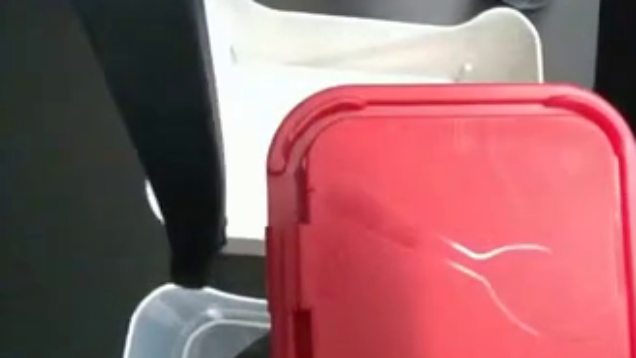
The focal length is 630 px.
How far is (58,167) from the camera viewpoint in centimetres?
39.6

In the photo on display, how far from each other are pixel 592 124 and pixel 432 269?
0.029 meters

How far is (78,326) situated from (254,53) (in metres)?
0.193

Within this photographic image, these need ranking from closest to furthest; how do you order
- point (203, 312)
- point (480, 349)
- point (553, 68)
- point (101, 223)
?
point (480, 349) → point (203, 312) → point (101, 223) → point (553, 68)

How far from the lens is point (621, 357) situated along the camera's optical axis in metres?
0.073

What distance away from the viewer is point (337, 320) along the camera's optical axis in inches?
2.93

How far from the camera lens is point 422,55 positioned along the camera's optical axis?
1.269 ft

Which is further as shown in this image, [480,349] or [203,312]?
[203,312]

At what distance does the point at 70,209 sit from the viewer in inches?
15.26

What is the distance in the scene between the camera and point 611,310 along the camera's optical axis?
0.074 m

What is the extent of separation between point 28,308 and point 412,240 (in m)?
0.348

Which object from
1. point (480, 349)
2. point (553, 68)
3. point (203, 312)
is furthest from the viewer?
point (553, 68)

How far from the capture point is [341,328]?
2.92 inches

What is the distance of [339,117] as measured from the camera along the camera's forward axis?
80 mm

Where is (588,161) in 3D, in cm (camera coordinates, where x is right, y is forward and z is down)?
(3.5, 7.8, -0.2)

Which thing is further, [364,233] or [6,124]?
[6,124]

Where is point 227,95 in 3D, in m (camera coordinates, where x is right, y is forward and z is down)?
(-0.055, 0.408, -0.051)

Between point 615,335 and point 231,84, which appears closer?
point 615,335

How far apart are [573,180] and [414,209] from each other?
21 mm

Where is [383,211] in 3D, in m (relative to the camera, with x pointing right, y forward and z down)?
(0.008, 0.076, 0.004)

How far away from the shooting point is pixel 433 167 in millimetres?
77

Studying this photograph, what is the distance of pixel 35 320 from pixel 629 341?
35.9 cm
